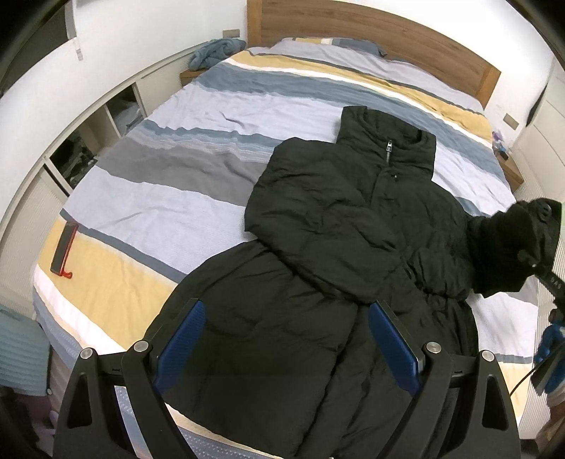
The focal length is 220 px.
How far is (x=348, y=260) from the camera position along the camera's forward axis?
0.299 meters

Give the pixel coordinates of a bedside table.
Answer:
(509,169)

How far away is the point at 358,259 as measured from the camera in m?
0.301

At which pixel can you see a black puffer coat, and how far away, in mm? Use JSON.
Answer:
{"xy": [338, 226], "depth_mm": 329}

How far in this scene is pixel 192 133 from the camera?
0.579 meters

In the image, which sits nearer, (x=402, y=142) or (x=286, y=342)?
(x=286, y=342)

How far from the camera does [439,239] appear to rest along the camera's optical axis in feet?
1.259

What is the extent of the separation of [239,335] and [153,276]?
22.2 cm

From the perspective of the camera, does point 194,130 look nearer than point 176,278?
No

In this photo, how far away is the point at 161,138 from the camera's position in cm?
56.5

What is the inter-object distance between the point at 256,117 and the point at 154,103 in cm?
123.8

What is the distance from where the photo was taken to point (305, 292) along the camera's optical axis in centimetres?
30.3

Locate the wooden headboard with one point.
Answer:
[353,25]

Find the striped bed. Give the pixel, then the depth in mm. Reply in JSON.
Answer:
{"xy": [169, 184], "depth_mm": 475}

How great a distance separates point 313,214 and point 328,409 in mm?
290

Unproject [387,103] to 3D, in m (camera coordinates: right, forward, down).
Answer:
(0.449, 0.755, -0.610)

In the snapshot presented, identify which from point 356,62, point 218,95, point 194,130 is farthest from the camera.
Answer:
point 356,62

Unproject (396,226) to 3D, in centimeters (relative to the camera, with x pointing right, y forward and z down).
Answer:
(23.1, 41.7, -2.7)

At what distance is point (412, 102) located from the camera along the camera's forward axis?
80.7 cm

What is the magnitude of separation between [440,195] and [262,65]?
112.0 cm

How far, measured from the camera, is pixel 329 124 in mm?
617
